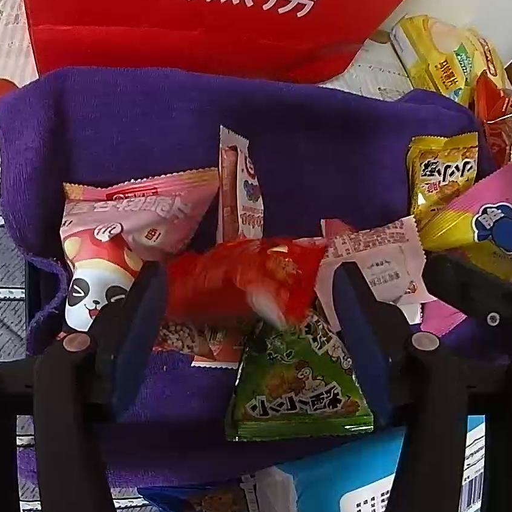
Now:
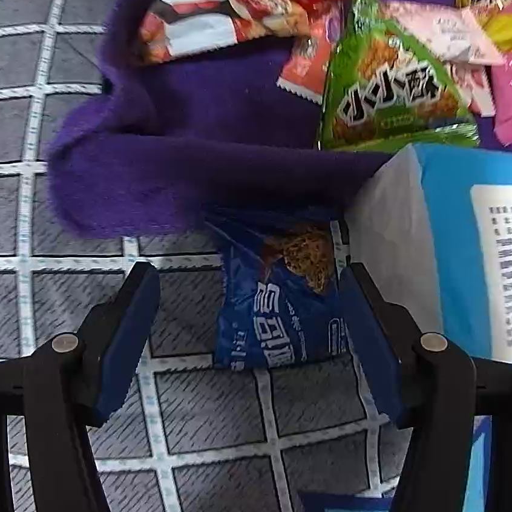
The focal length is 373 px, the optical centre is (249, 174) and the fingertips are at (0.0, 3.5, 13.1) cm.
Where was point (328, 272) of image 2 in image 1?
[239, 508]
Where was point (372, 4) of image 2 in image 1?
[285, 338]
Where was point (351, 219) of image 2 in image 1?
[258, 477]
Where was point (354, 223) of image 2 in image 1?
[259, 477]
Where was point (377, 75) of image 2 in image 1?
[282, 398]
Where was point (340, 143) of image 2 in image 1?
[249, 422]
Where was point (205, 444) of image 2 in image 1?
out of view
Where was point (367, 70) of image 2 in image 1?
[274, 392]
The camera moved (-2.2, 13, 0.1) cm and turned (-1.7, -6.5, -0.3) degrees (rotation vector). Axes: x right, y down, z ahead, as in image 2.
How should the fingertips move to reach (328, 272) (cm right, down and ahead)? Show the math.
Same point in image 1: (239, 508)
Lens distortion: too large to triangulate
Estimated depth ≈ 13.8 cm
Right of the camera ≈ 3.0 cm
Down from the camera ≈ 3.8 cm
From the fingertips = (right, down, depth) - fingertips = (3.0, 3.8, 13.8) - (0.0, 3.5, 13.1) = (3.0, 0.3, 0.7) cm
Is that point where the fingertips would close? maybe
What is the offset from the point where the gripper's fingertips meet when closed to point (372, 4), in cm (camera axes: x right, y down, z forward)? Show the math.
Same point in image 1: (285, 338)
Lens distortion: too large to triangulate
Estimated depth ≈ 13.7 cm
Right of the camera ≈ 5.1 cm
Down from the camera ≈ -7.0 cm
From the fingertips = (right, down, depth) - fingertips = (5.1, -7.0, 13.7) - (0.0, 3.5, 13.1) = (5.1, -10.5, 0.6) cm
Is that point where the fingertips would close? no
